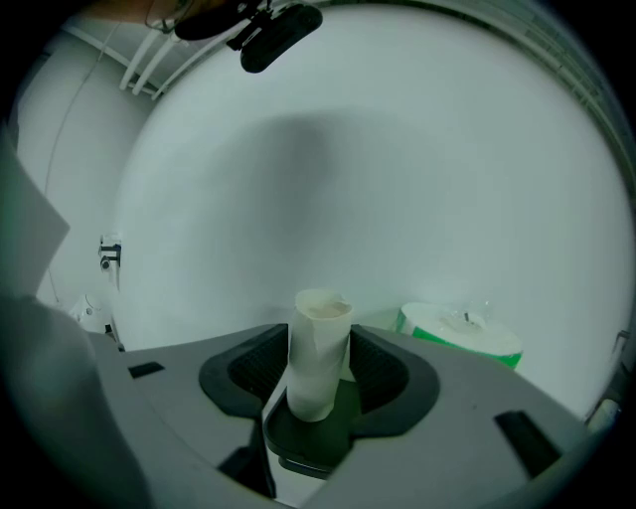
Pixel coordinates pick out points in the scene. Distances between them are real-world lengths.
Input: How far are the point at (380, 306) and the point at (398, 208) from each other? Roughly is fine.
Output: 9 cm
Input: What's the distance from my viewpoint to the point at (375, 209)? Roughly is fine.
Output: 12 cm
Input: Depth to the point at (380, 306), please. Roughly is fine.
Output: 12 cm
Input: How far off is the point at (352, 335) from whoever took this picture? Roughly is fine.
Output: 10 cm
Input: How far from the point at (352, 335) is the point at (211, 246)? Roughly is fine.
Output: 19 cm
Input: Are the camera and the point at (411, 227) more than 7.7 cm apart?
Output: Yes
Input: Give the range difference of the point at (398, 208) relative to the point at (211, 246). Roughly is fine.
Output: -5 cm
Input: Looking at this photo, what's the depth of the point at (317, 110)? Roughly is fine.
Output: 14 cm
